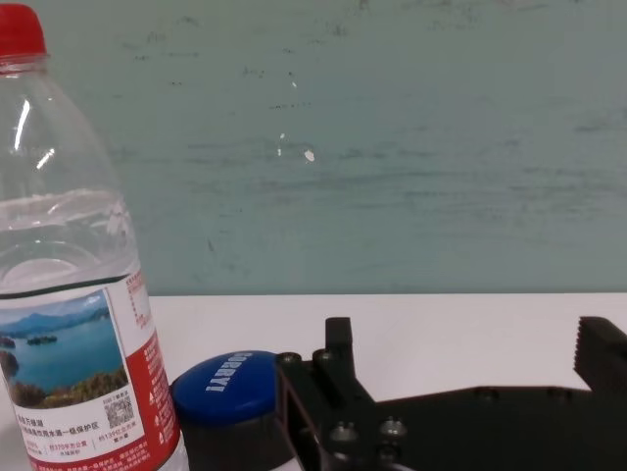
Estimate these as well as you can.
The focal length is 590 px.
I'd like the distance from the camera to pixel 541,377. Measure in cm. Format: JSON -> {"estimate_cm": 36.1}
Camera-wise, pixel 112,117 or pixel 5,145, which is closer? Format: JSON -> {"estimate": "pixel 5,145"}
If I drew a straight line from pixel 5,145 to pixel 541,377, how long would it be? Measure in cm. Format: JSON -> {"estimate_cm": 30.9}
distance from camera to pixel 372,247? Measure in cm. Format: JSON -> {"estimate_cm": 51.0}
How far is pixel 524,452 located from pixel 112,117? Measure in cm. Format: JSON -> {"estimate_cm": 51.0}
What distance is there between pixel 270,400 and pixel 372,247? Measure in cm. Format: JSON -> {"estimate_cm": 23.0}
